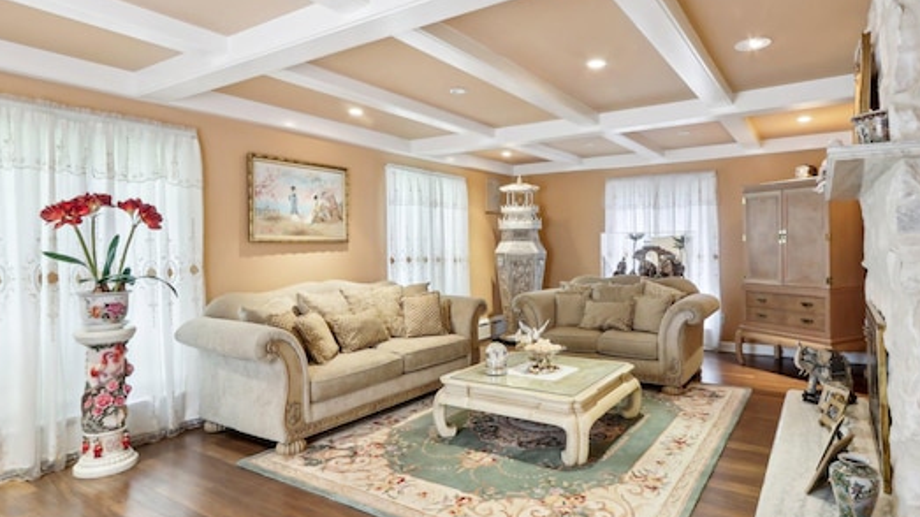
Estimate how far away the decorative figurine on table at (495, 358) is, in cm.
351.9
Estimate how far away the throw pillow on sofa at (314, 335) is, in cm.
363.5
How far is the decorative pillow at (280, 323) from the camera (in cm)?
351.7
